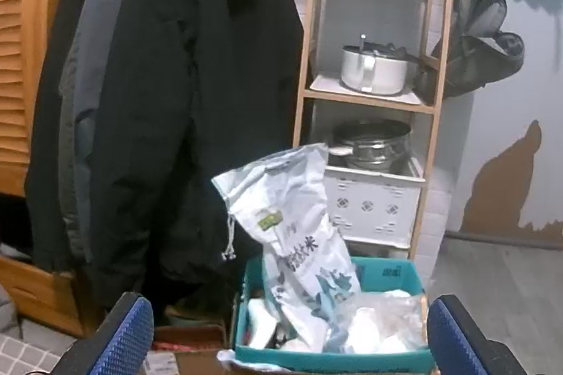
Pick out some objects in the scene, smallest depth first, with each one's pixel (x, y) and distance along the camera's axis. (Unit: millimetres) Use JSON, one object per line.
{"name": "white plastic bag", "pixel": [279, 199], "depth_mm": 703}
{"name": "white cooking pot", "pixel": [371, 68], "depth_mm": 821}
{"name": "white storage bin", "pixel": [367, 207], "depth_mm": 865}

